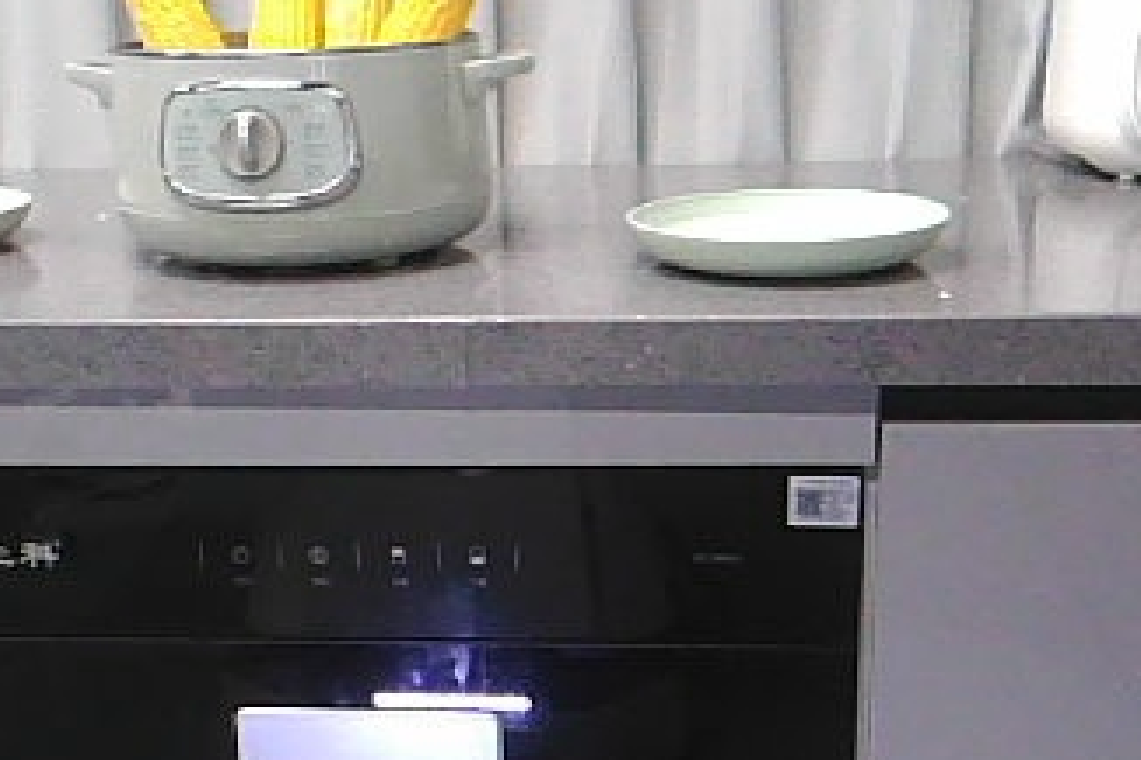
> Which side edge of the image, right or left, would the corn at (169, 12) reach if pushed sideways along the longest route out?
right
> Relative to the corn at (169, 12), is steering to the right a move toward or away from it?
away from
